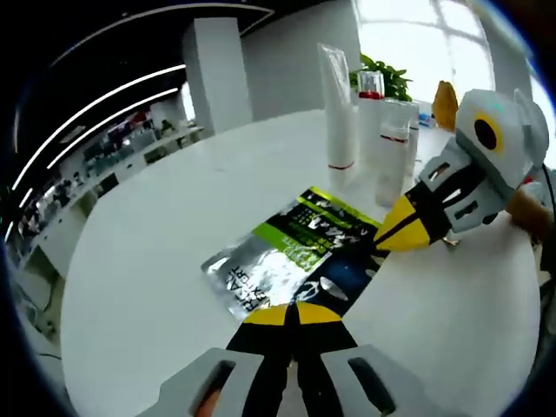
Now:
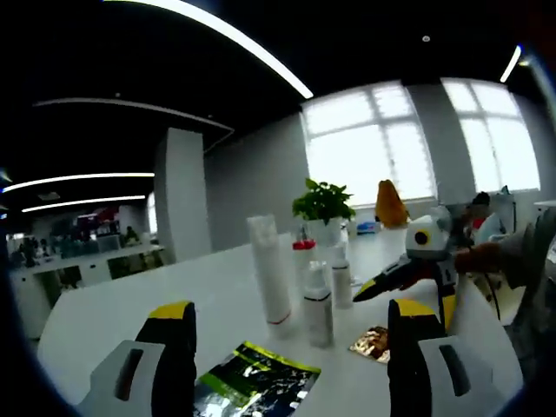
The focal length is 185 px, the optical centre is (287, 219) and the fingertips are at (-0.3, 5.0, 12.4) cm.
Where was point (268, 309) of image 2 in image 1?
[333, 151]
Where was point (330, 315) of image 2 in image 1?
[403, 169]
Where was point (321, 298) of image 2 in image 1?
[399, 139]
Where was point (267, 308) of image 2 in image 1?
[332, 150]
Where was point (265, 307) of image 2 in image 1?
[330, 148]
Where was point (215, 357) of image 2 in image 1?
[272, 208]
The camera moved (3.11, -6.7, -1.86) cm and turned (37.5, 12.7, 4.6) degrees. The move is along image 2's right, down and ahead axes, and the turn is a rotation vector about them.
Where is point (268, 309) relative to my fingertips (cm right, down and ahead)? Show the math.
Match in image 1: (333, 151)
Lens distortion: too large to triangulate
Estimated depth ≈ 23.6 cm
Right of the camera ≈ -2.7 cm
Down from the camera ≈ 12.7 cm
From the fingertips = (right, down, depth) - fingertips = (-2.7, 12.7, 23.6) - (-0.3, 5.0, 12.4) = (-2.4, 7.7, 11.2) cm
Between the fingers? no
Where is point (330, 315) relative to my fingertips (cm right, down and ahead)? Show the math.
Match in image 1: (403, 169)
Lens distortion: too large to triangulate
Estimated depth ≈ 21.2 cm
Right of the camera ≈ 5.7 cm
Down from the camera ≈ 12.5 cm
From the fingertips = (right, down, depth) - fingertips = (5.7, 12.5, 21.2) - (-0.3, 5.0, 12.4) = (6.0, 7.5, 8.8) cm
Between the fingers? no
